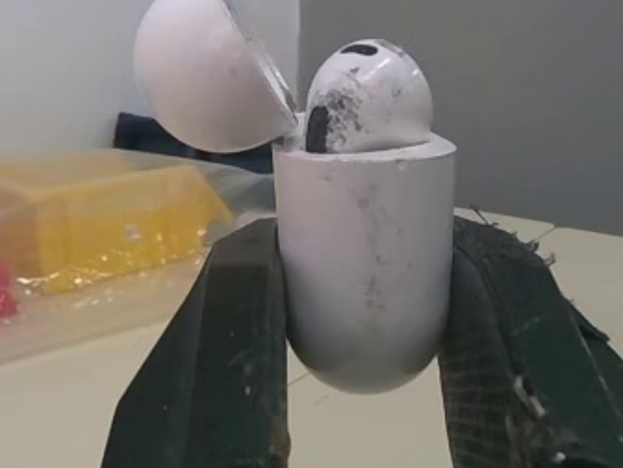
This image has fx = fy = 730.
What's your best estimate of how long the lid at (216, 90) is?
0.8 inches
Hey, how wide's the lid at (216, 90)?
0.6 inches
